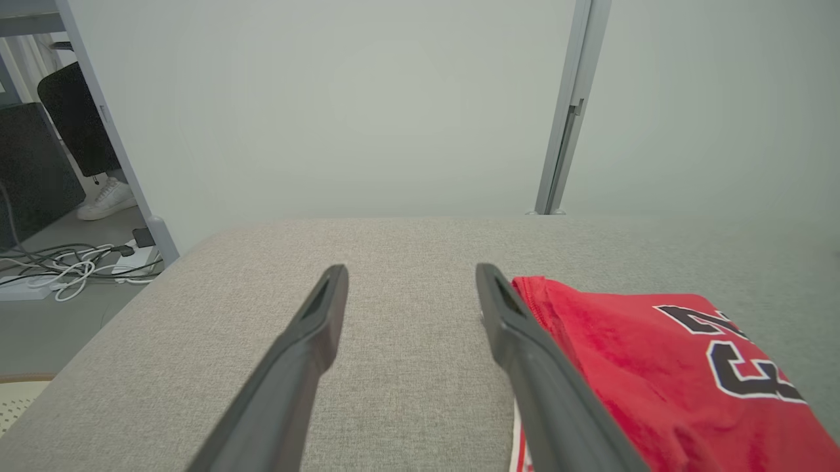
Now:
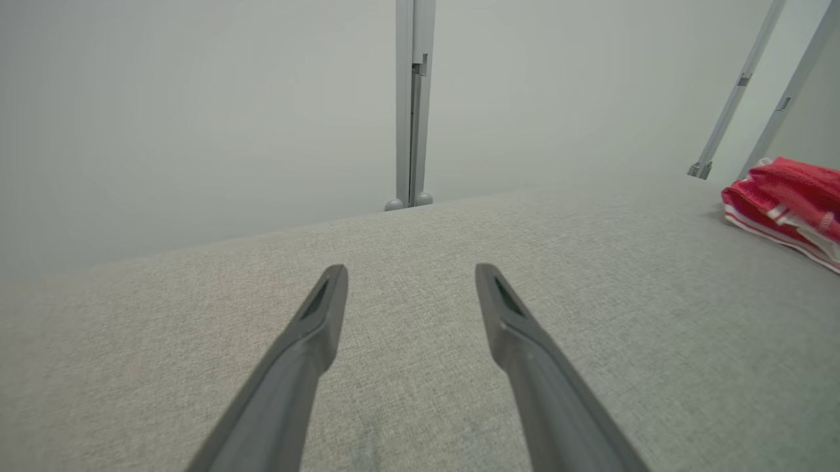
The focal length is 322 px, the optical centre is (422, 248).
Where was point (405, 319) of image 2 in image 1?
[546, 267]
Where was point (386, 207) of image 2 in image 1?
[524, 216]
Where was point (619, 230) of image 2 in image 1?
[722, 252]
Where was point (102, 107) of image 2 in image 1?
[359, 124]
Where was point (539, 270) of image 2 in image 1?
[642, 261]
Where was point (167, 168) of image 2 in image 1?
[384, 166]
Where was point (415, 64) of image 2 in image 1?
[572, 106]
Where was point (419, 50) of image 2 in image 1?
[577, 95]
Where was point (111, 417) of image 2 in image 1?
[405, 273]
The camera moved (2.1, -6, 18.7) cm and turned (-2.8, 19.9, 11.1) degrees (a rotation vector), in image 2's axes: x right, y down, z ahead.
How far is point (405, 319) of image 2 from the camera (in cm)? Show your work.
Match in image 1: (546, 267)
Lens distortion: small
With the camera's turn undone = (546, 267) rotated by (2.8, -19.9, -11.1) degrees = (429, 238)
Shift in y = 238 − 319 = -81 px
Pixels from centre = 238 − 248 = -10 px
Depth = (focal length × move down − pixels from centre × move ahead) / shift = (322 × (-6) − (-10) × 18.7) / (-81) = (-1932 − (-187)) / (-81) = -1745 / (-81) = 21.5 cm
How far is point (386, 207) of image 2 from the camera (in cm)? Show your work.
Match in image 1: (524, 216)
Lens distortion: small
With the camera's turn undone = (524, 216) rotated by (2.8, -19.9, -11.1) degrees = (401, 194)
Shift in x = 401 − 386 = 15 px
Pixels from centre = 401 − 422 = -21 px
Depth = (focal length × move right − pixels from centre × move ahead) / shift = (322 × 2.1 − (-21) × 18.7) / 15 = (676.2 − (-392.7)) / 15 = 1068.9 / 15 = 71.3 cm
